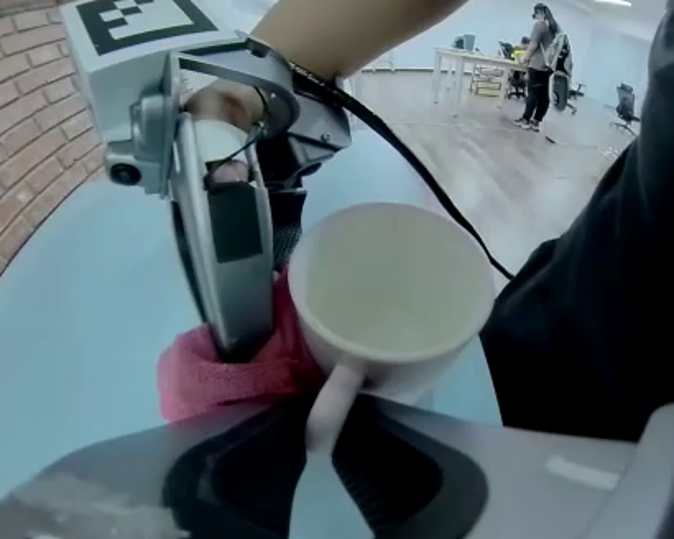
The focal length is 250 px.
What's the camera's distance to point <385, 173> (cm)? 31.6
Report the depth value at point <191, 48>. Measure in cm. 6.7
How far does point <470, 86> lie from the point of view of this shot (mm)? 2825
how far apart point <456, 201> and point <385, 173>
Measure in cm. 139.0
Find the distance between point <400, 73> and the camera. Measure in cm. 416.1
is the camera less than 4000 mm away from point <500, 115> Yes.
